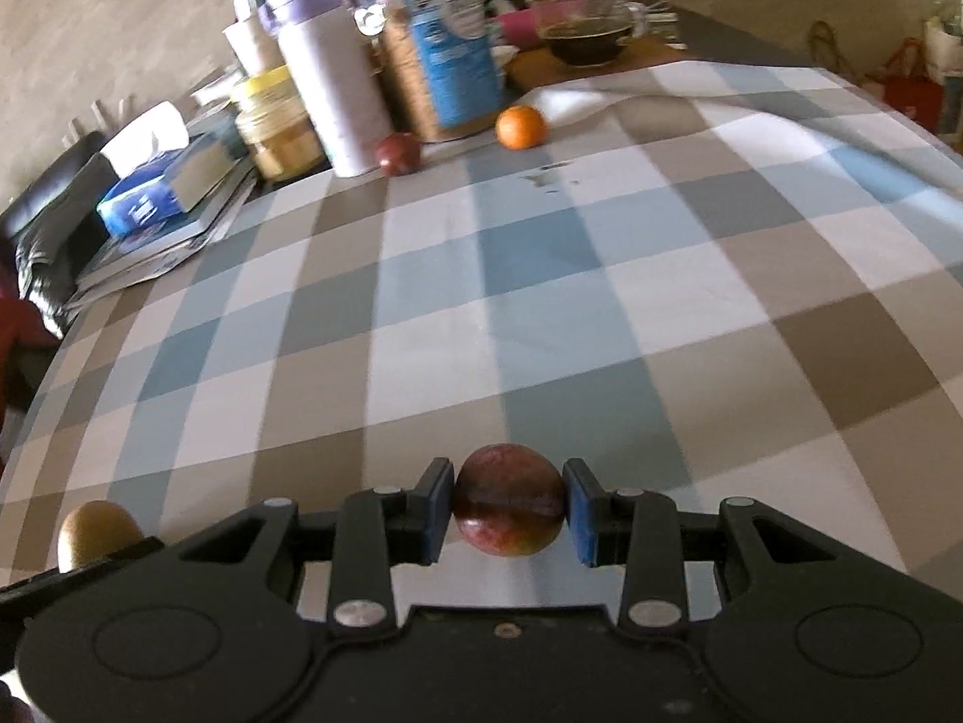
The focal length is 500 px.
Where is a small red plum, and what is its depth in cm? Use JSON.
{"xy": [508, 498], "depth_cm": 12.0}
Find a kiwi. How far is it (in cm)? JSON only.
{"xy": [97, 532], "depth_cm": 15.7}
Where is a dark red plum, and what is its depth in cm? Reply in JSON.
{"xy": [399, 153], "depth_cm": 37.0}
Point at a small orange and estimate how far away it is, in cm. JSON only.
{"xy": [520, 126], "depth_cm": 35.8}
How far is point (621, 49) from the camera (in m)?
0.416
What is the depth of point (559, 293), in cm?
25.2
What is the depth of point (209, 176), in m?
0.467
